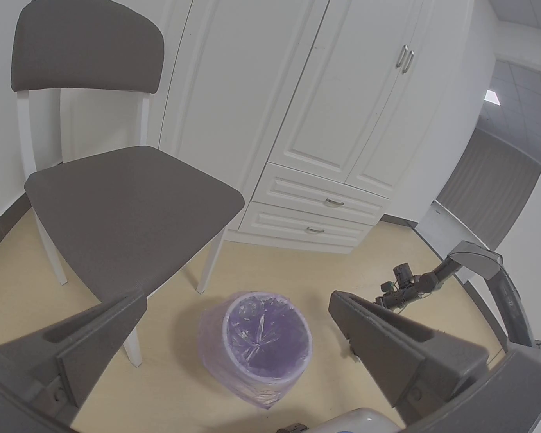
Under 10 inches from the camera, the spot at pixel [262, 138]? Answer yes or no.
No

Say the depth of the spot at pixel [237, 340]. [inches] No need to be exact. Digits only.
19

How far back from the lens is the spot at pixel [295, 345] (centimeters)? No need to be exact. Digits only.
49

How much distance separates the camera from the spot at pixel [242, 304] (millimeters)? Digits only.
497

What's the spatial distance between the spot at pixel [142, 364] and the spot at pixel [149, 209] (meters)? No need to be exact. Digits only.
0.47

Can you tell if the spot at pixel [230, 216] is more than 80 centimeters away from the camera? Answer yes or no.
No

